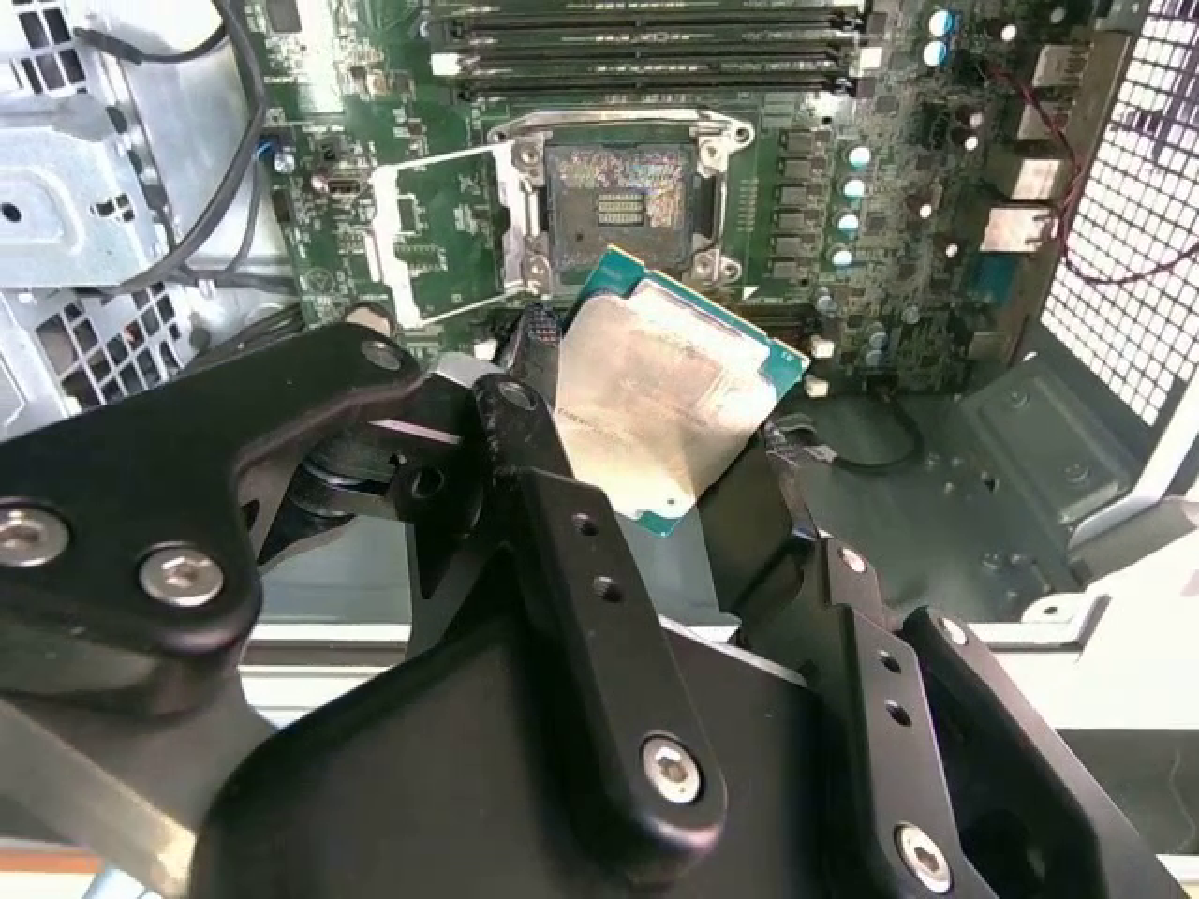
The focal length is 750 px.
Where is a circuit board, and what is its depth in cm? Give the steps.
Location: (827, 163)
Endpoints: (272, 195), (1053, 195)
Size in pixels = 1053 - 272 = 781 px
Physical size: about 30.0 cm
Depth = focal length * physical size / size in pixels = 750 * 30.0 / 781 = 28.8 cm
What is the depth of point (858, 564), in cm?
11.8
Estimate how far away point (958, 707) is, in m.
0.101
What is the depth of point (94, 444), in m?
0.067
